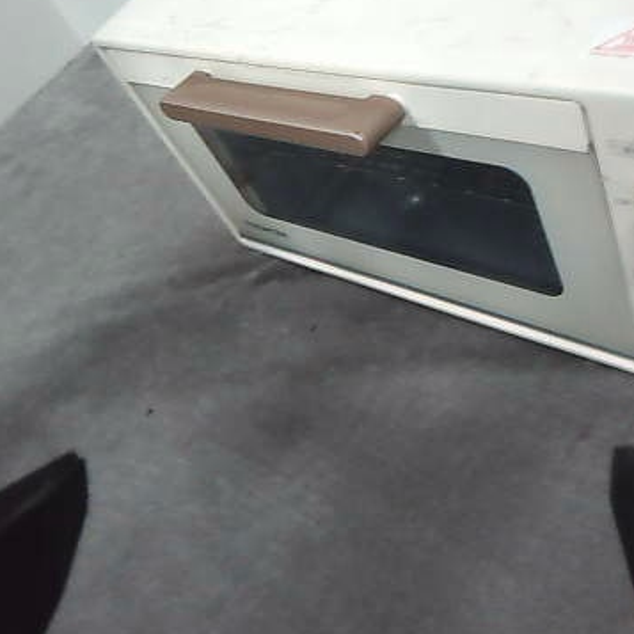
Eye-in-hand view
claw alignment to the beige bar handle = left 0.2cm / up 1.5cm
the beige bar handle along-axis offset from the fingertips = 22.2cm
